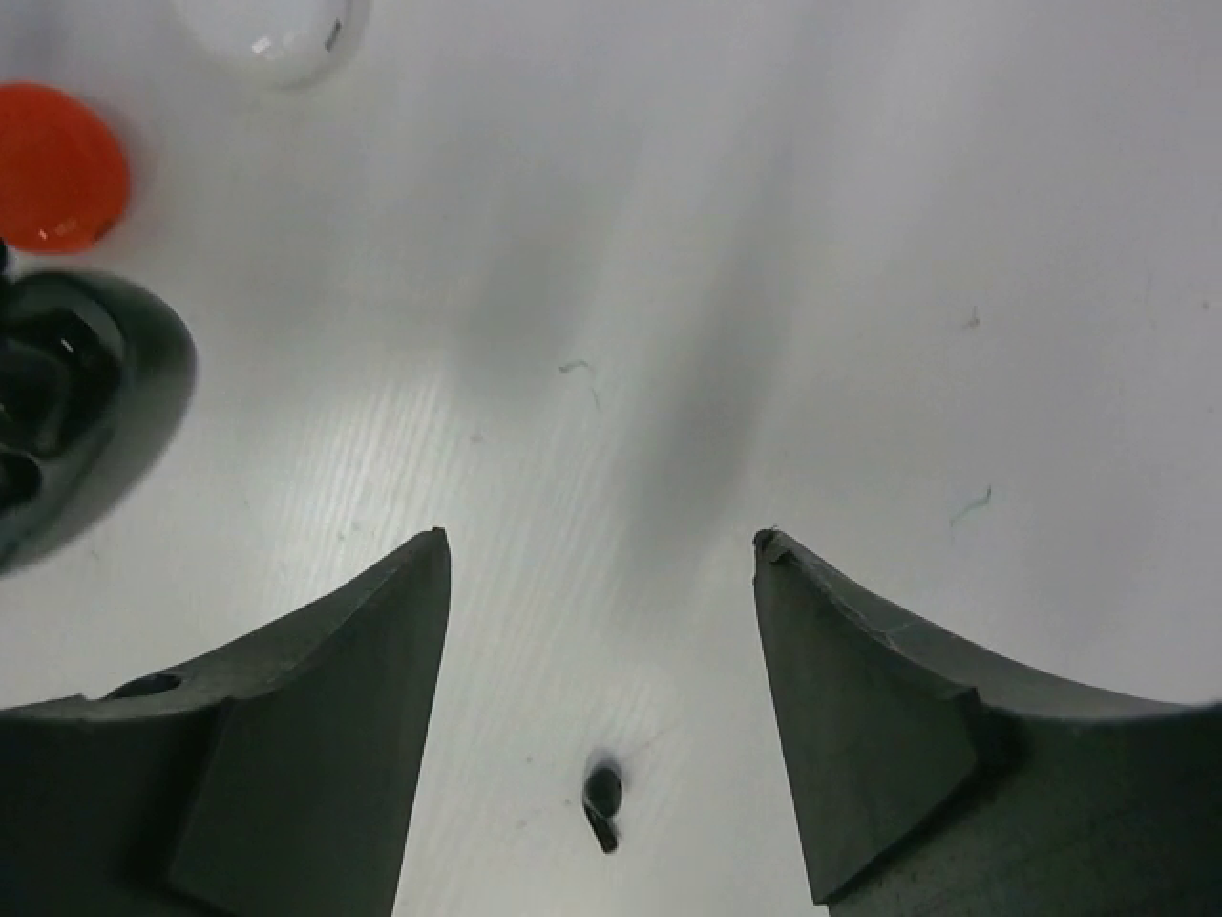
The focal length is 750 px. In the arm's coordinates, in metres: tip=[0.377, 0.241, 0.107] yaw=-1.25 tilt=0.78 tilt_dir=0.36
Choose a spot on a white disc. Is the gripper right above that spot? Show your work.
White disc: pixel (277, 29)
Where the gripper would land: (614, 480)
Offset right in the picture: about -0.096 m
Offset up in the picture: about 0.131 m
Picture right, in the arm's axes = (cos(yaw), sin(yaw)) = (cos(-1.25), sin(-1.25)) = (0.315, -0.949)
Picture up, in the arm's axes = (-sin(yaw), cos(yaw)) = (0.949, 0.315)
Move = offset right * picture right + offset up * picture up = -0.096 * (0.315, -0.949) + 0.131 * (0.949, 0.315) = (0.094, 0.132) m
Target = tip + move = (0.377, 0.241) + (0.094, 0.132) = (0.471, 0.373) m
Length of the move = sqrt(0.094^2 + 0.132^2) = 0.162 m
Lined up (within 0.02 m)? 0.162 >= 0.02, so no
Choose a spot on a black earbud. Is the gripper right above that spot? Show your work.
Black earbud: pixel (604, 799)
Where the gripper would land: (614, 480)
Offset right in the picture: about -0.003 m
Offset up in the picture: about -0.108 m
Picture right, in the arm's axes = (cos(yaw), sin(yaw)) = (cos(-1.25), sin(-1.25)) = (0.315, -0.949)
Picture up, in the arm's axes = (-sin(yaw), cos(yaw)) = (0.949, 0.315)
Move = offset right * picture right + offset up * picture up = -0.003 * (0.315, -0.949) + (-0.108) * (0.949, 0.315) = (-0.103, -0.031) m
Target = tip + move = (0.377, 0.241) + (-0.103, -0.031) = (0.274, 0.210) m
Length of the move = sqrt((-0.103)^2 + (-0.031)^2) = 0.108 m
Lined up (within 0.02 m)? 0.108 >= 0.02, so no
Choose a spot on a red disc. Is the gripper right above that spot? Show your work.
Red disc: pixel (58, 167)
Where the gripper would land: (614, 480)
Offset right in the picture: about -0.164 m
Offset up in the picture: about 0.093 m
Picture right, in the arm's axes = (cos(yaw), sin(yaw)) = (cos(-1.25), sin(-1.25)) = (0.315, -0.949)
Picture up, in the arm's axes = (-sin(yaw), cos(yaw)) = (0.949, 0.315)
Move = offset right * picture right + offset up * picture up = -0.164 * (0.315, -0.949) + 0.093 * (0.949, 0.315) = (0.037, 0.185) m
Target = tip + move = (0.377, 0.241) + (0.037, 0.185) = (0.414, 0.426) m
Length of the move = sqrt(0.037^2 + 0.185^2) = 0.189 m
Lined up (within 0.02 m)? 0.189 >= 0.02, so no
